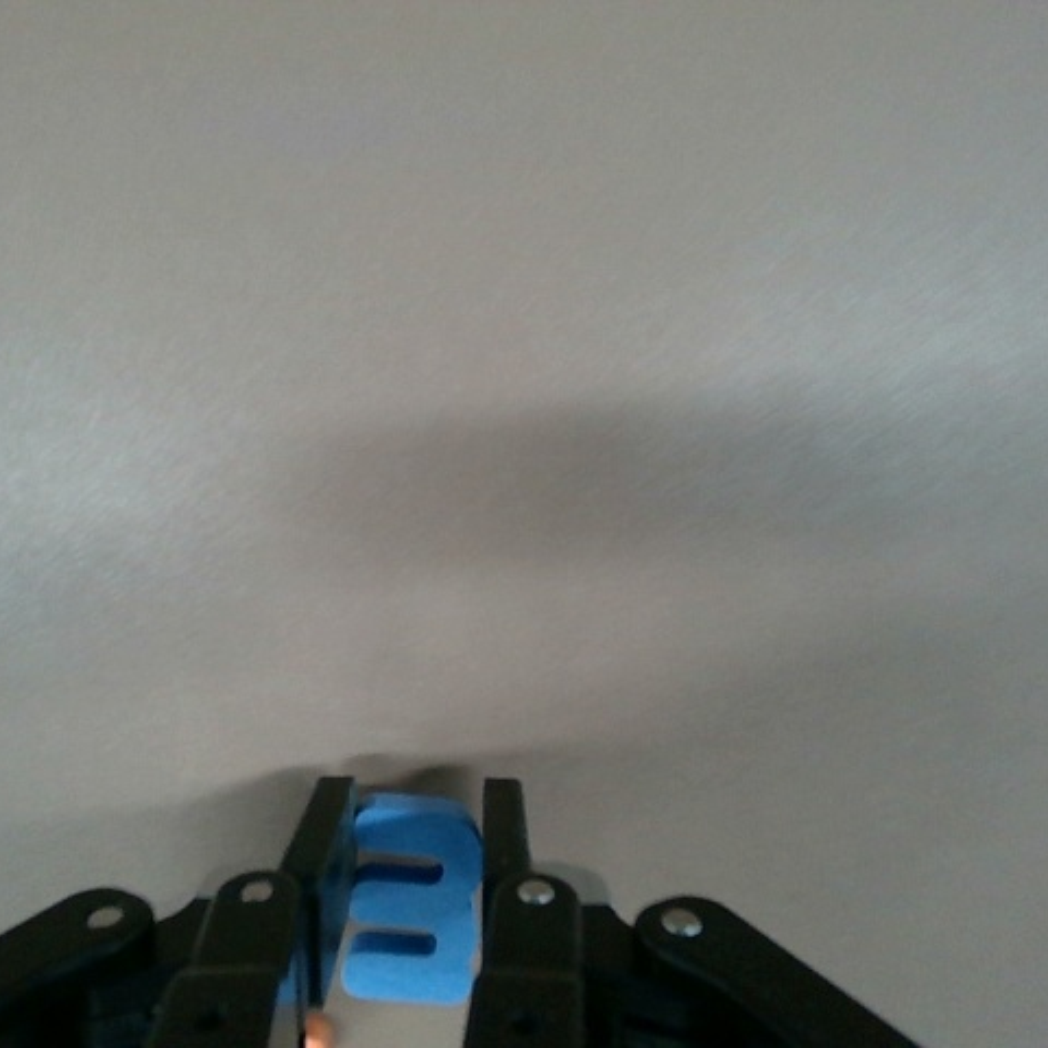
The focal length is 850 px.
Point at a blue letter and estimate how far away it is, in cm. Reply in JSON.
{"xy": [407, 900], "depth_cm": 15.3}
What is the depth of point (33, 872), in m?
0.164
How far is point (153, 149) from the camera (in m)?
0.156
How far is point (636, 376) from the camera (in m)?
0.164
